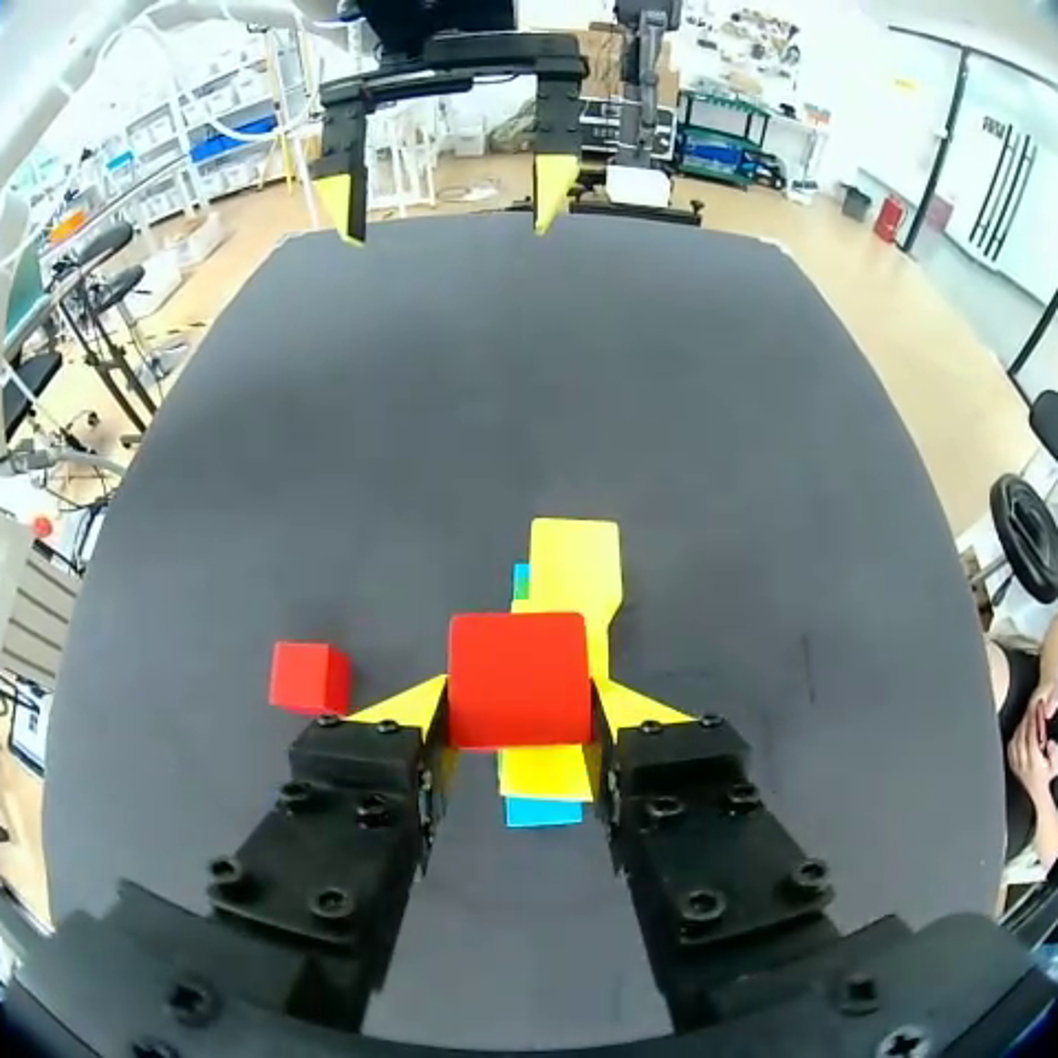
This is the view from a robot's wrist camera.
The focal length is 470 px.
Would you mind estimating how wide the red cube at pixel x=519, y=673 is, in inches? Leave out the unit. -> 1.2
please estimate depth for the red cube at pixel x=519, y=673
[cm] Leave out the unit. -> 9.4
